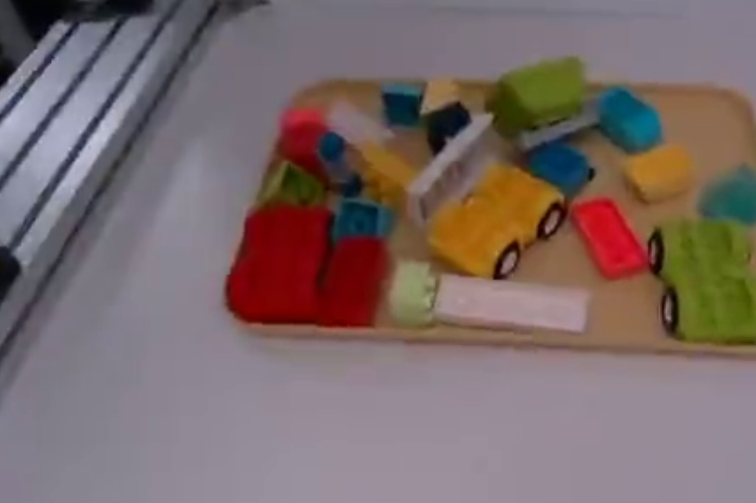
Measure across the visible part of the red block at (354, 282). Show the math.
Physical size ≈ 3.8 cm
Edges: (324, 275), (381, 290)
Apparent size = √((381 - 324)² + (290 - 275)²) = 59 px
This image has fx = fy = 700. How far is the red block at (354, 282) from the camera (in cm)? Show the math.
Distance = focal length · physical size / apparent size = 700 · 3.8 / 59 = 45.1 cm
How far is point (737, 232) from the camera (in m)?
0.453
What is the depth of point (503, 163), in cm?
53.6
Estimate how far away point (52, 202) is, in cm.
48.6
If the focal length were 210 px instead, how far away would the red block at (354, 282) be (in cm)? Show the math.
Distance = focal length · physical size / apparent size = 210 · 3.8 / 59 = 13.5 cm
